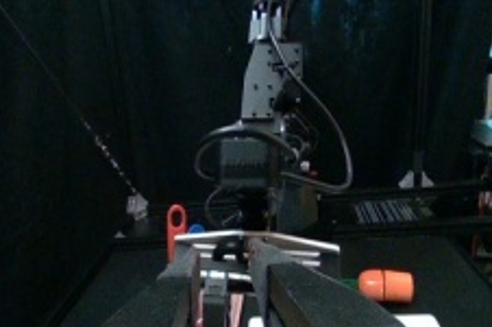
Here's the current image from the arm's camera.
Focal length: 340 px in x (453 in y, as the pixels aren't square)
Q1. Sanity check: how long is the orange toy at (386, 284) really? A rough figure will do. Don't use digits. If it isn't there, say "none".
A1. seventy-eight millimetres

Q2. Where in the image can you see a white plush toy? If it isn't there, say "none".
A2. none

